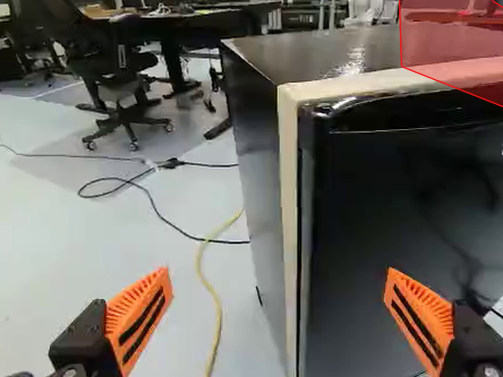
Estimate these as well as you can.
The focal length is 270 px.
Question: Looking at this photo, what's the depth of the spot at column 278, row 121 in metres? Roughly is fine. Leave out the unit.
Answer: 0.27

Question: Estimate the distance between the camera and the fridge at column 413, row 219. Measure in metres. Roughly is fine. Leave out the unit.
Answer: 0.27

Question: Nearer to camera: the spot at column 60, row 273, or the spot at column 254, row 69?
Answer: spot at column 254, row 69

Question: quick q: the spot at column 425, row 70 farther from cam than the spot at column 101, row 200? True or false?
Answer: false

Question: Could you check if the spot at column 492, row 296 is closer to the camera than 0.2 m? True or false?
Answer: false

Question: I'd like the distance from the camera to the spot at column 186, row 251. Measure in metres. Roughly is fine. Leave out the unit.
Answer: 1.17

